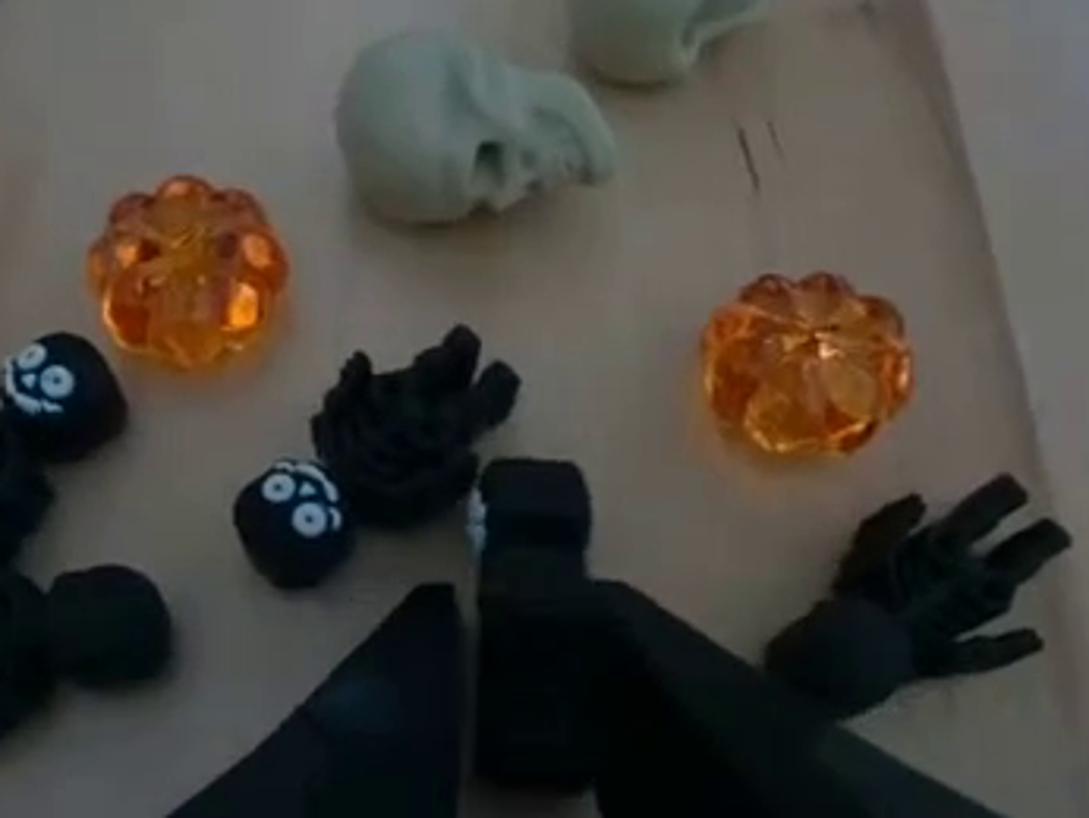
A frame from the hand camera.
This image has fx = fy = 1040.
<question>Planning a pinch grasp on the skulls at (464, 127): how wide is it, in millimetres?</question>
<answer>Maybe 22 mm.</answer>
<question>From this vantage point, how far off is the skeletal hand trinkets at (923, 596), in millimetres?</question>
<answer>The camera is 107 mm from the skeletal hand trinkets at (923, 596).</answer>
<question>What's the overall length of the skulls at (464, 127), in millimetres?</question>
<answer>Somewhere around 30 mm.</answer>
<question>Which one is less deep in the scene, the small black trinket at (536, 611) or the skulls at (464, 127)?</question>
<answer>The small black trinket is nearer.</answer>
